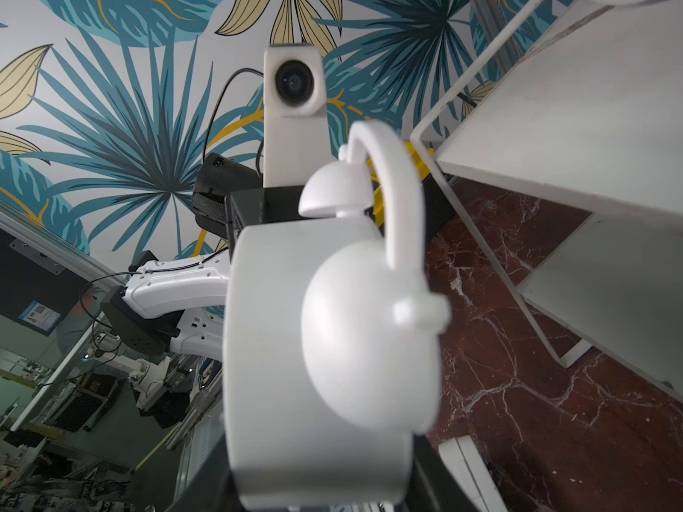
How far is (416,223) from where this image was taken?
2.57 inches

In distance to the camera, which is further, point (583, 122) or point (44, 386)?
point (44, 386)

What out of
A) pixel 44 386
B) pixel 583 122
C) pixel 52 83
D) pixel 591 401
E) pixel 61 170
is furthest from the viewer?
pixel 44 386

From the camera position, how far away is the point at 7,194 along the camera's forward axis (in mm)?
517

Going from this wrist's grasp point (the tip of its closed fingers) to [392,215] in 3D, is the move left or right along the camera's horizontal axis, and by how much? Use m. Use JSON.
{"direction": "right", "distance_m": 0.018}

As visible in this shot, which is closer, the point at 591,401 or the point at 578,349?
the point at 591,401

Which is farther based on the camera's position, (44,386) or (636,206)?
(44,386)

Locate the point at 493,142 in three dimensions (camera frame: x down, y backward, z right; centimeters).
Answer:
(-6.4, -18.1, 9.1)

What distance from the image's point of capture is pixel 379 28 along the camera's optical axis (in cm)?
62.2

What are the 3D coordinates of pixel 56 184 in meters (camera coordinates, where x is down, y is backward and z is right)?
(-0.134, -0.537, -0.577)

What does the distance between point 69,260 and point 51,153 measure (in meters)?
0.213

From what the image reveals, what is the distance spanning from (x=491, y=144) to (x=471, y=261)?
0.420 m

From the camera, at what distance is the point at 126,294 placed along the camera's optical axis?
1.161 ft

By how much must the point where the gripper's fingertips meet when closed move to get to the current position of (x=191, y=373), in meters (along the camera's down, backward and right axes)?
(0.410, -1.075, -0.628)

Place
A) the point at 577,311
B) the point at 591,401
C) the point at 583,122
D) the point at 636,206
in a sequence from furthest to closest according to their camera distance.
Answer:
the point at 591,401
the point at 577,311
the point at 583,122
the point at 636,206

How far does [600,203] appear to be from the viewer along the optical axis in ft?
0.403

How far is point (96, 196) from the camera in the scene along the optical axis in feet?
1.862

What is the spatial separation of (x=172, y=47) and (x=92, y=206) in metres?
0.347

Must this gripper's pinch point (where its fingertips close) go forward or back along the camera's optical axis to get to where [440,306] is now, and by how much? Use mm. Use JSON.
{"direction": "back", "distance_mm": 33}

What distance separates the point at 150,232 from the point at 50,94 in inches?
11.15

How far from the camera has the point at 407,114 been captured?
71.5cm

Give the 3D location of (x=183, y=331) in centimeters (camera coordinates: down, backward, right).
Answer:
(10.7, -41.9, -24.0)

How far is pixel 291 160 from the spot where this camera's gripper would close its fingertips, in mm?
134

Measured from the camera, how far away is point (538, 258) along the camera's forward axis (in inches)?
19.09

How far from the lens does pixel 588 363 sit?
1.221 ft

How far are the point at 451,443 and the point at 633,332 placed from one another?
237 millimetres

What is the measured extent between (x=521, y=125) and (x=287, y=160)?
13.7 cm
